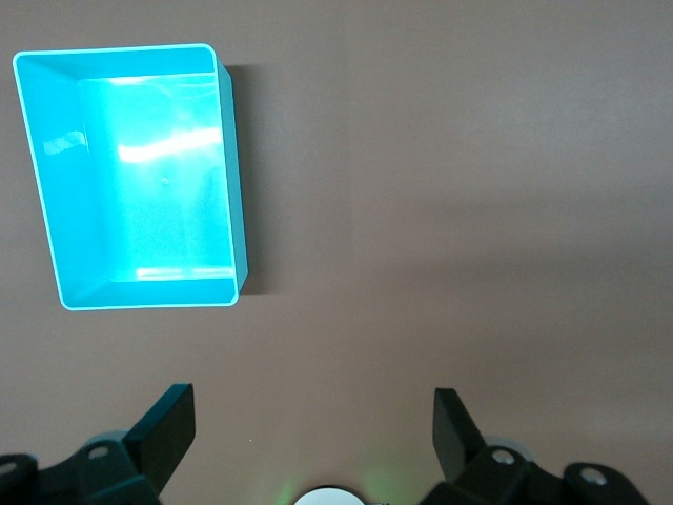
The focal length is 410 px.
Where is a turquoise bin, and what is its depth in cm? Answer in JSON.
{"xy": [131, 126], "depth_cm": 58.5}
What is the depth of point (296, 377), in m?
0.672
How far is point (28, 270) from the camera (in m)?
0.634
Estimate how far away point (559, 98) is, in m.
0.572
